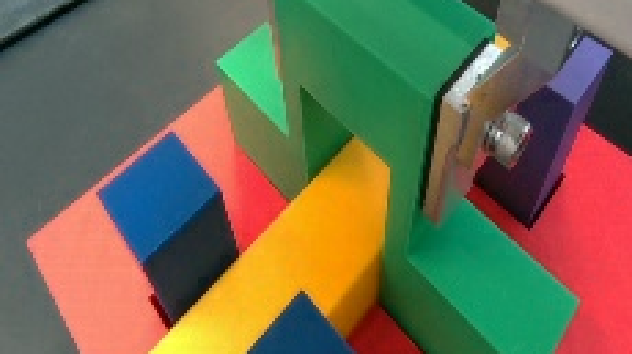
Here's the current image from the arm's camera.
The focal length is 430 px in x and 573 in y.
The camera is 21.9 centimeters above the table.
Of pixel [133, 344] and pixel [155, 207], pixel [133, 344] is lower.
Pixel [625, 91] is 3.0 centimeters above the table.
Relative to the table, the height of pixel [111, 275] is 5.4 centimeters.
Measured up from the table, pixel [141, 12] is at 0.0 centimeters.
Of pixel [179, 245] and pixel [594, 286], pixel [179, 245] is higher.
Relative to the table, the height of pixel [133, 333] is 5.4 centimeters.
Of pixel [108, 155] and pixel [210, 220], pixel [210, 220] is higher.
